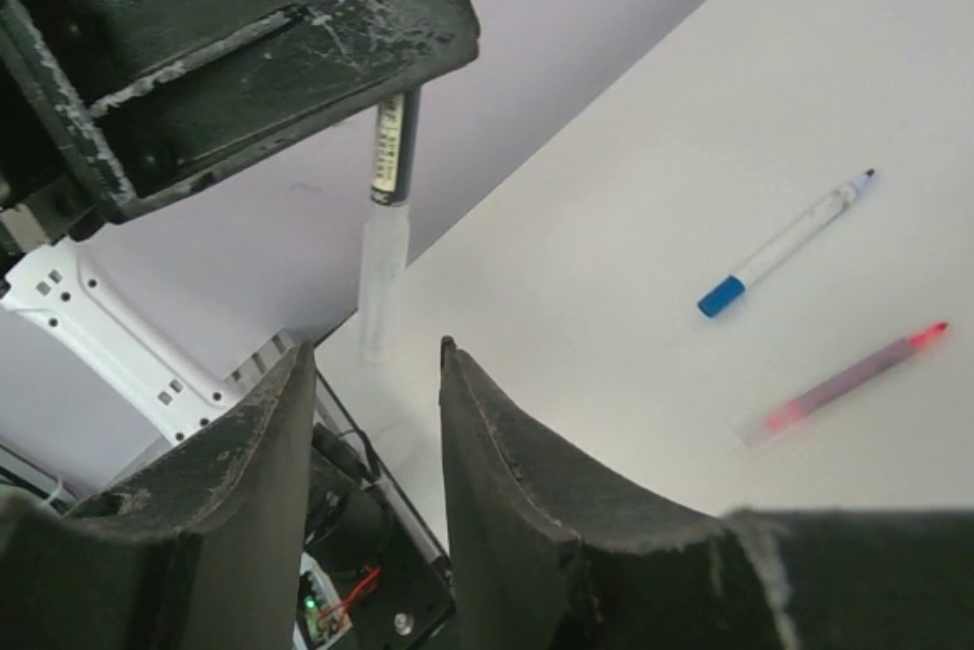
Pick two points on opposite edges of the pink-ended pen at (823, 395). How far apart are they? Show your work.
Real size: about 14.0 cm
Opposite edges: (744, 441), (948, 324)
Size in pixels = sqrt((948 - 744)^2 + (441 - 324)^2) = 235 px
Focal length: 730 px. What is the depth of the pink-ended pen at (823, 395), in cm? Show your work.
Distance = focal length * real size / size in pixels = 730 * 14.0 / 235 = 43.5 cm
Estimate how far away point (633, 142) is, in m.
0.716
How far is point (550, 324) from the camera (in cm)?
61.7
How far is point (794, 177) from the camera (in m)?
0.579
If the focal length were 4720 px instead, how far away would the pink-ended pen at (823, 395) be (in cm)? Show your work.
Distance = focal length * real size / size in pixels = 4720 * 14.0 / 235 = 281.2 cm
